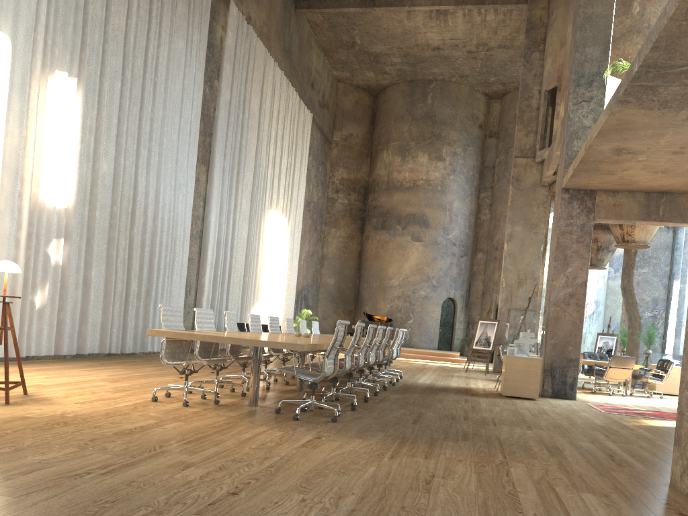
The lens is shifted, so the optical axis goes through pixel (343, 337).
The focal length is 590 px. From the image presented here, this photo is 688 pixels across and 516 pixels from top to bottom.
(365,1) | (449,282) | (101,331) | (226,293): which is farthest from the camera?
(449,282)

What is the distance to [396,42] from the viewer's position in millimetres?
21747

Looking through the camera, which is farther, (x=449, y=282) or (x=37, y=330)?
(x=449, y=282)

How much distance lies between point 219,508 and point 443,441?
9.41 ft

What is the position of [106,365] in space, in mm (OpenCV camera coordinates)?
(-3807, 438, 9465)

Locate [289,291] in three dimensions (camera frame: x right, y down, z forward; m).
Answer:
(-1.96, -1.64, 21.10)

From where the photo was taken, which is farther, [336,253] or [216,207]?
[336,253]

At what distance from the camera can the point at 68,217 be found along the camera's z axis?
946 centimetres

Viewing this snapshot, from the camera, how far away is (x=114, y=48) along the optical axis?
401 inches

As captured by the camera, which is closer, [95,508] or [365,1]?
[95,508]

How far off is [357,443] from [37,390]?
3.56m

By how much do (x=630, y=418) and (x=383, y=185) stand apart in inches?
741

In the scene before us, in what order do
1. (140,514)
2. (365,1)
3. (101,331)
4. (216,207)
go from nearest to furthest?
1. (140,514)
2. (101,331)
3. (216,207)
4. (365,1)

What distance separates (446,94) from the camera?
24632 mm

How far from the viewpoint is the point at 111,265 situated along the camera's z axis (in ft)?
34.7

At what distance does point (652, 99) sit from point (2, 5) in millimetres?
8259

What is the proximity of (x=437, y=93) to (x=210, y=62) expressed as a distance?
43.5ft

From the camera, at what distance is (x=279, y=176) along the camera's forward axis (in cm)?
1898

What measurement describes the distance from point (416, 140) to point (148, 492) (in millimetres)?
23863

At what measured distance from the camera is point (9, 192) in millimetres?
8197

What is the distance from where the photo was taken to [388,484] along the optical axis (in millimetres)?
3677

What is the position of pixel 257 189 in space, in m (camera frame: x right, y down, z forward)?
(-2.52, -4.32, 17.24)

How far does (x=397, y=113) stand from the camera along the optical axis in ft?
82.8
